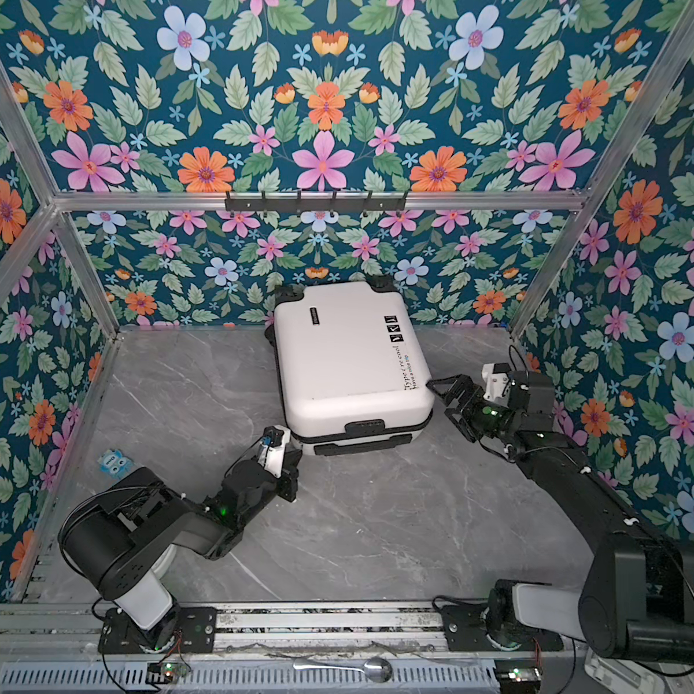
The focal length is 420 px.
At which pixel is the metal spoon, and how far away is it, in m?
(379, 671), 0.687 m
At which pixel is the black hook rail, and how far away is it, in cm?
(335, 202), 92.4 cm
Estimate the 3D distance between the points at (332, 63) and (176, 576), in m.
0.988
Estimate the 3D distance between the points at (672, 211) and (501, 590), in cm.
72.9
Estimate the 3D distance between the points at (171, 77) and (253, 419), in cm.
71.3
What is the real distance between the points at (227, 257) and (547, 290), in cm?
84.2
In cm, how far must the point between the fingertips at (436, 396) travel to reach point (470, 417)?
10.6
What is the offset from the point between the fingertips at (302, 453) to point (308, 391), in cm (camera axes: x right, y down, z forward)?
1.1, -13.1, -4.8
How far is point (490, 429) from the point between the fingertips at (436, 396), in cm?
14.6
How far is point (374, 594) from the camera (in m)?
0.794
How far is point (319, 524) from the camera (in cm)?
87.6
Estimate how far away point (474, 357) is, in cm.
115.8
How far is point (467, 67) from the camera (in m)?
0.757
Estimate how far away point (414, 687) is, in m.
0.700
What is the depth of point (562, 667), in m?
0.709
